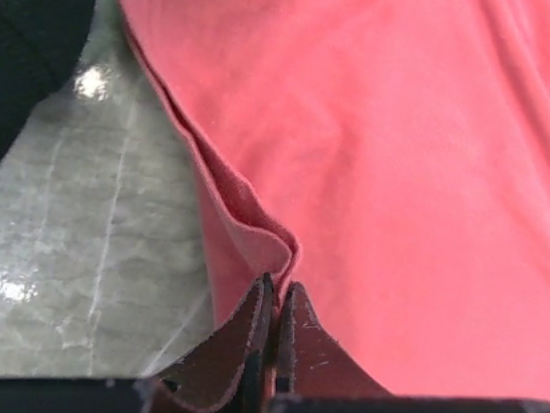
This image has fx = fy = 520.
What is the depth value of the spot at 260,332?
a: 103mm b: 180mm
a: 103mm
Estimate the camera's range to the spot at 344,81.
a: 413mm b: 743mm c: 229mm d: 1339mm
c: 229mm
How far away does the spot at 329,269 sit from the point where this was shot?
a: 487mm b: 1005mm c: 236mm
c: 236mm
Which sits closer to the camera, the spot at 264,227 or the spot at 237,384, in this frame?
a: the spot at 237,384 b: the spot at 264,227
a: the spot at 237,384
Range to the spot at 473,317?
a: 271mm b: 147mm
a: 271mm
